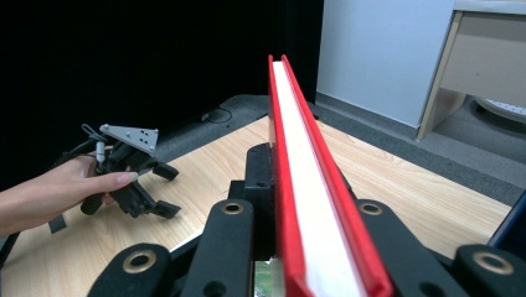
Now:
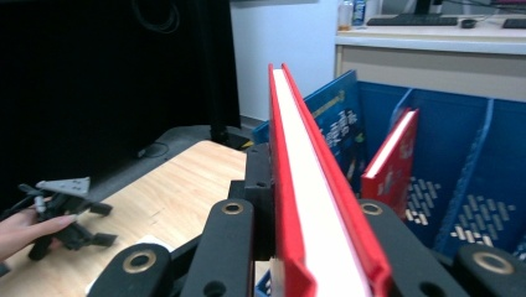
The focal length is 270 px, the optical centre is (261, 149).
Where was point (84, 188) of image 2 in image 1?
[152, 143]
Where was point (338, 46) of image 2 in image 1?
[456, 12]
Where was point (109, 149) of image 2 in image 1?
[176, 108]
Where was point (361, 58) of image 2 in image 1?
[488, 31]
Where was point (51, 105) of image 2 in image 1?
[127, 55]
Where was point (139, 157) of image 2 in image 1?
[202, 121]
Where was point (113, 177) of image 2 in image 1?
[176, 137]
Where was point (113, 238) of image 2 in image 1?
[176, 210]
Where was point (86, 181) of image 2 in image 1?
[154, 134]
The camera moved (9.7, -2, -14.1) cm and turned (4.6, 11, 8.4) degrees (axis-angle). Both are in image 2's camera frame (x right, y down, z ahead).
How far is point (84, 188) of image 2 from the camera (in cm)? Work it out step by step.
In image 1: (152, 143)
Lens distortion: small
With the camera's turn undone = (152, 143) rotated by (-4.6, -11, -8.4) degrees = (87, 187)
Shift in x = 87 - 84 = 3 px, too small to triangulate
Estimated depth: about 48.1 cm
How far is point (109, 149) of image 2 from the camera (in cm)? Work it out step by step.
In image 1: (176, 108)
Lens distortion: small
With the camera's turn undone = (176, 108) rotated by (-4.6, -11, -8.4) degrees = (112, 145)
Shift in y = 145 - 149 = -4 px, too small to triangulate
Estimated depth: about 159.9 cm
